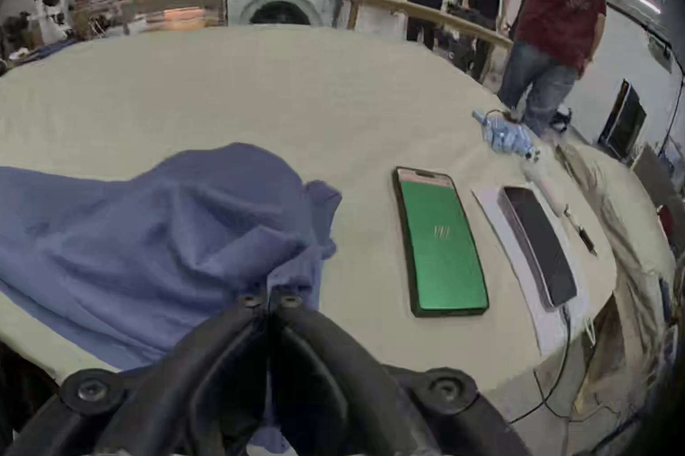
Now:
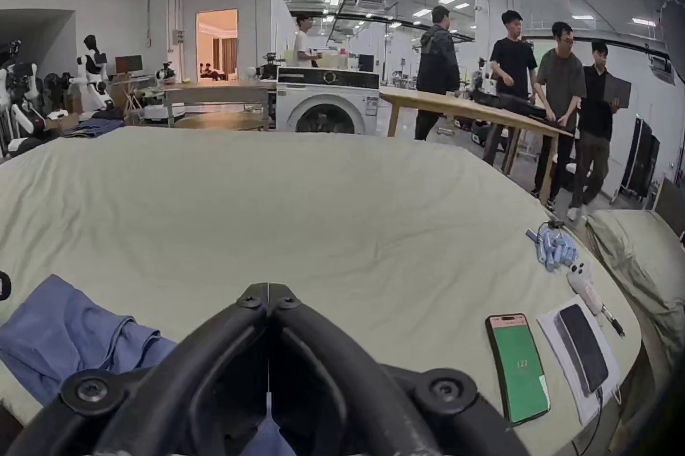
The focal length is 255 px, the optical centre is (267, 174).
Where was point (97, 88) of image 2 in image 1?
[55, 20]
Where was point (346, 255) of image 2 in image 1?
[241, 104]
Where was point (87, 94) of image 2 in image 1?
[47, 28]
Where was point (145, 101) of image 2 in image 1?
[107, 24]
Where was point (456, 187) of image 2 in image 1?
[398, 67]
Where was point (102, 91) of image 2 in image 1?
[61, 22]
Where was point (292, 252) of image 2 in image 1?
[187, 103]
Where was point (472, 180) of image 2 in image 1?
[420, 66]
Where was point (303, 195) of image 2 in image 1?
[220, 65]
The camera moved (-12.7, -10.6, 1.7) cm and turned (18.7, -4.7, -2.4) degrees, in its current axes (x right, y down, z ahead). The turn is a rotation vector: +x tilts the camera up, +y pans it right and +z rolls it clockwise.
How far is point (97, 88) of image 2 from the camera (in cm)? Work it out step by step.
Match in image 1: (55, 20)
Lens distortion: too large to triangulate
Estimated depth ≈ 316.1 cm
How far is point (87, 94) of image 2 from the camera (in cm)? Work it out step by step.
Match in image 1: (47, 28)
Lens distortion: too large to triangulate
Estimated depth ≈ 320.0 cm
